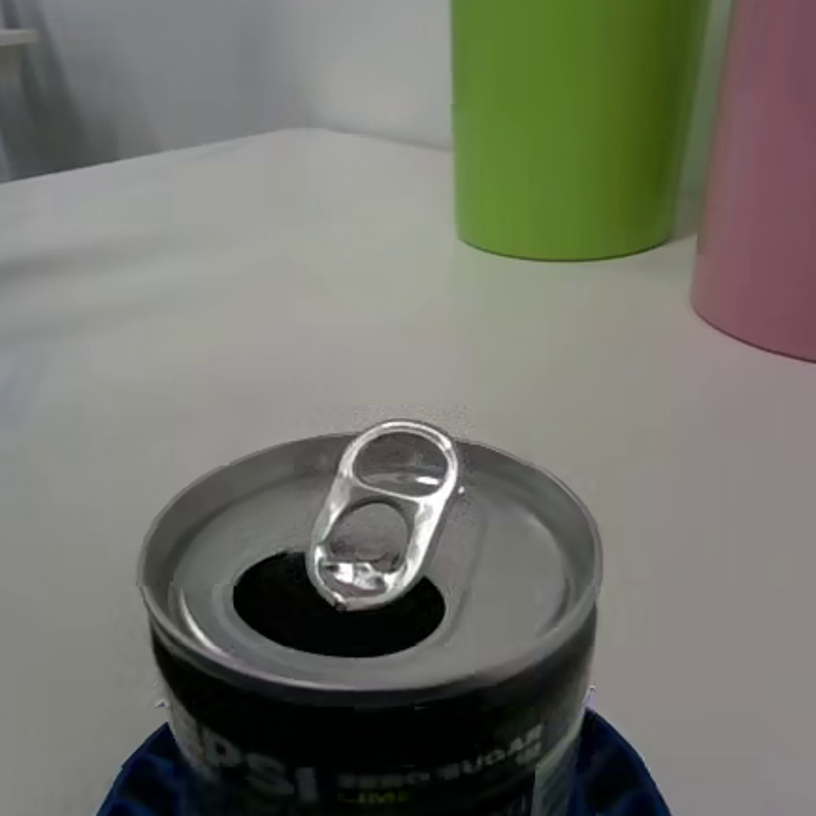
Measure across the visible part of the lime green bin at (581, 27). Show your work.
Real size: about 14.2 cm
Edge pixels: (455, 61), (700, 61)
Size in the image = 700 - 455 = 245 px
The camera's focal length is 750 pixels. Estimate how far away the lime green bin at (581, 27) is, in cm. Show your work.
Depth = focal length * real size / size in the image = 750 * 14.2 / 245 = 43.5 cm
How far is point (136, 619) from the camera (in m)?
0.22
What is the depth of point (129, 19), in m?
1.22
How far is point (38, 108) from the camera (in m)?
1.79
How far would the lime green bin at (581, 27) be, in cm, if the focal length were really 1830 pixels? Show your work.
Depth = focal length * real size / size in the image = 1830 * 14.2 / 245 = 106.1 cm
